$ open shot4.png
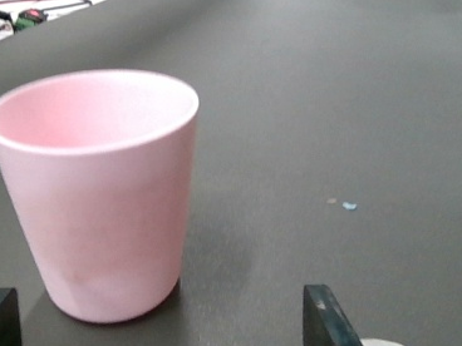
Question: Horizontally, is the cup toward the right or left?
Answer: left

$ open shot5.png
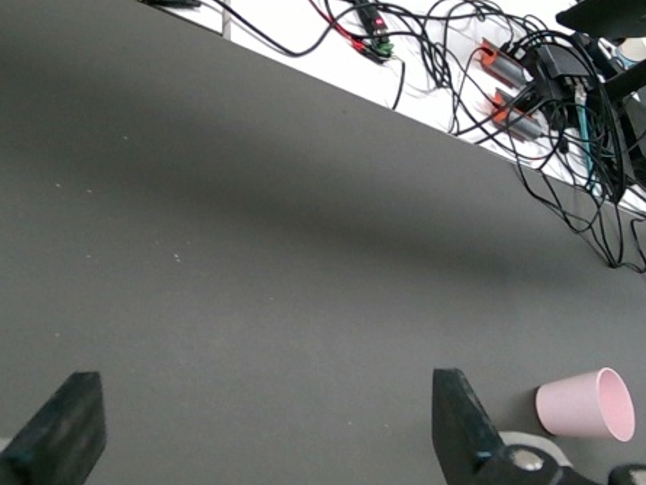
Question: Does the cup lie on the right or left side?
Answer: right

